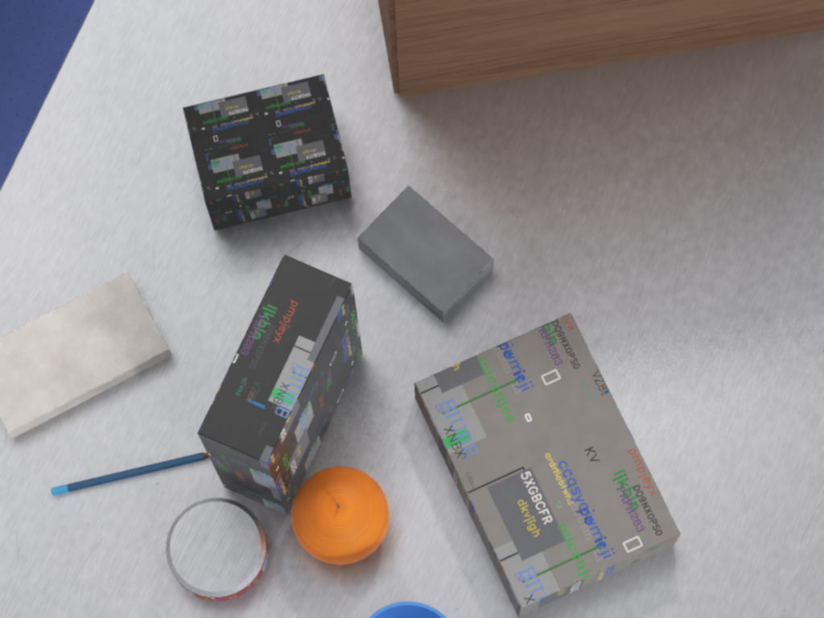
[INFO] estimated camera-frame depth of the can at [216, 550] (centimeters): 189
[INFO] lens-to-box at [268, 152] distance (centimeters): 194
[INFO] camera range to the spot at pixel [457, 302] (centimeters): 197
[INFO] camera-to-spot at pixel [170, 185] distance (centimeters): 202
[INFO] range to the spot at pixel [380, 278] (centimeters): 199
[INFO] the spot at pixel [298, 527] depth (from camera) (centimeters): 188
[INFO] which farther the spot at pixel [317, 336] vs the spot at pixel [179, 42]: spot at pixel [179, 42]
